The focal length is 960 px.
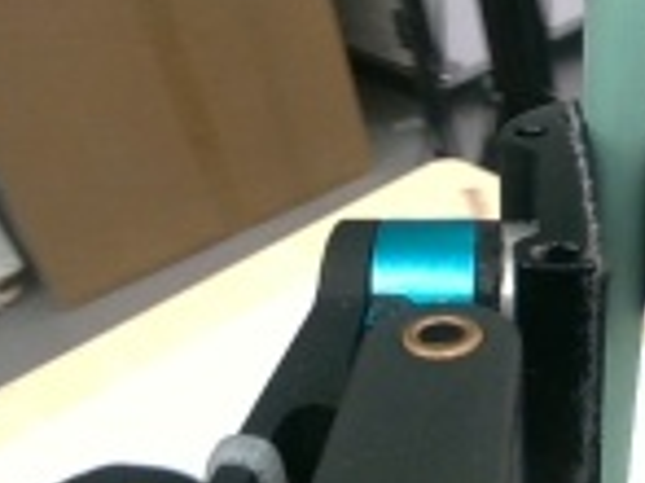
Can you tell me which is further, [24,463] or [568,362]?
[24,463]

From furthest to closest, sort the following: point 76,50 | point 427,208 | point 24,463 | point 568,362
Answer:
1. point 76,50
2. point 427,208
3. point 24,463
4. point 568,362

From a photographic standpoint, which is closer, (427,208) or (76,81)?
(427,208)

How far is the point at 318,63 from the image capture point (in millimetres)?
2056

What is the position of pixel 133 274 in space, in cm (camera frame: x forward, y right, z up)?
(203.5, -36.4, -6.0)

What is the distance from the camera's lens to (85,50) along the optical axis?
185.3 cm

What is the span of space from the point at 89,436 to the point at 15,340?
1.407m

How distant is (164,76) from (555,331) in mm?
1896

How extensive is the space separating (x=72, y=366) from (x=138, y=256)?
1323mm

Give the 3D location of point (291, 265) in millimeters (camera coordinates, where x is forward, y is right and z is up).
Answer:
(746, -20, -17)

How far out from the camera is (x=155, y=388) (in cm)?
64.6

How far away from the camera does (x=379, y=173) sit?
217.1cm

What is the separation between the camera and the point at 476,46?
212.7 centimetres

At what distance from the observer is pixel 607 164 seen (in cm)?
9.8

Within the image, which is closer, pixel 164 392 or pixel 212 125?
pixel 164 392

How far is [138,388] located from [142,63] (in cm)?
133.9

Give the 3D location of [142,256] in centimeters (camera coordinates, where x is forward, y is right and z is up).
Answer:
(203.0, -34.7, -2.5)

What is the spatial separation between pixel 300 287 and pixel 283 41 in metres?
1.369

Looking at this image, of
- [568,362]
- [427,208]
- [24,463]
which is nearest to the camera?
[568,362]

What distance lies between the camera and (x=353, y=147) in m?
2.158

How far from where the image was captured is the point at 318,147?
2.119 meters

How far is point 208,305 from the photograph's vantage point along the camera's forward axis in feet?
2.396

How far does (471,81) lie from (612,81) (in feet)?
7.015
